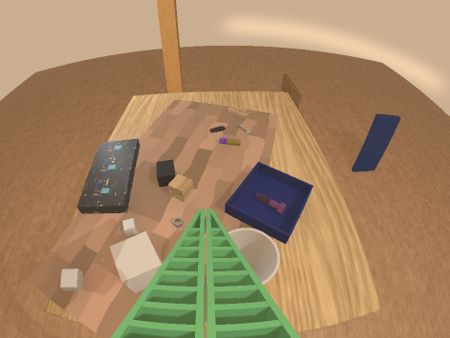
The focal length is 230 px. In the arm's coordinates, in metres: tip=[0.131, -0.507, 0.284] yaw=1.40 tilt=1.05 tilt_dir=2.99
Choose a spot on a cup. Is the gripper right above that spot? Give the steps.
Cup: at (258, 251)
Where the gripper would land if lowered straight down: (210, 287)
Error right in the image: about 0.063 m
Error up in the image: about 0.027 m
Image right, in the arm's axes = (cos(yaw), sin(yaw)) = (cos(1.40), sin(1.40)) = (0.170, 0.985)
Image up, in the arm's axes = (-sin(yaw), cos(yaw)) = (-0.985, 0.170)
Move = error right * image right + error up * image up = 0.063 * (0.170, 0.985) + 0.027 * (-0.985, 0.170) = (-0.016, 0.067) m
Target = tip + move = (0.131, -0.507) + (-0.016, 0.067) = (0.115, -0.440) m
Distance to move = sqrt((-0.016)^2 + 0.067^2) = 0.069 m
Lined up (within 0.02 m)? 0.069 >= 0.02, so no
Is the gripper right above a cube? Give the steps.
Cube: at (136, 261)
Where the gripper would land if lowered straight down: (210, 287)
Error right in the image: about -0.097 m
Error up in the image: about 0.017 m
Image right, in the arm's axes = (cos(yaw), sin(yaw)) = (cos(1.40), sin(1.40)) = (0.170, 0.985)
Image up, in the arm's axes = (-sin(yaw), cos(yaw)) = (-0.985, 0.170)
Move = error right * image right + error up * image up = -0.097 * (0.170, 0.985) + 0.017 * (-0.985, 0.170) = (-0.033, -0.093) m
Target = tip + move = (0.131, -0.507) + (-0.033, -0.093) = (0.098, -0.600) m
Distance to move = sqrt((-0.033)^2 + (-0.093)^2) = 0.099 m
Lined up (within 0.02 m)? 0.099 >= 0.02, so no
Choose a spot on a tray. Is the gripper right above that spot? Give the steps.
Tray: at (275, 190)
Where the gripper would land if lowered straight down: (210, 287)
Error right in the image: about 0.129 m
Error up in the image: about 0.177 m
Image right, in the arm's axes = (cos(yaw), sin(yaw)) = (cos(1.40), sin(1.40)) = (0.170, 0.985)
Image up, in the arm's axes = (-sin(yaw), cos(yaw)) = (-0.985, 0.170)
Move = error right * image right + error up * image up = 0.129 * (0.170, 0.985) + 0.177 * (-0.985, 0.170) = (-0.152, 0.157) m
Target = tip + move = (0.131, -0.507) + (-0.152, 0.157) = (-0.021, -0.350) m
Distance to move = sqrt((-0.152)^2 + 0.157^2) = 0.219 m
Lined up (within 0.02 m)? 0.219 >= 0.02, so no
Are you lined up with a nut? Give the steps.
Nut: at (176, 220)
Where the gripper would land if lowered straight down: (210, 287)
Error right in the image: about -0.058 m
Error up in the image: about 0.118 m
Image right, in the arm's axes = (cos(yaw), sin(yaw)) = (cos(1.40), sin(1.40)) = (0.170, 0.985)
Image up, in the arm's axes = (-sin(yaw), cos(yaw)) = (-0.985, 0.170)
Move = error right * image right + error up * image up = -0.058 * (0.170, 0.985) + 0.118 * (-0.985, 0.170) = (-0.126, -0.037) m
Target = tip + move = (0.131, -0.507) + (-0.126, -0.037) = (0.005, -0.544) m
Distance to move = sqrt((-0.126)^2 + (-0.037)^2) = 0.131 m
Lined up (within 0.02 m)? 0.131 >= 0.02, so no
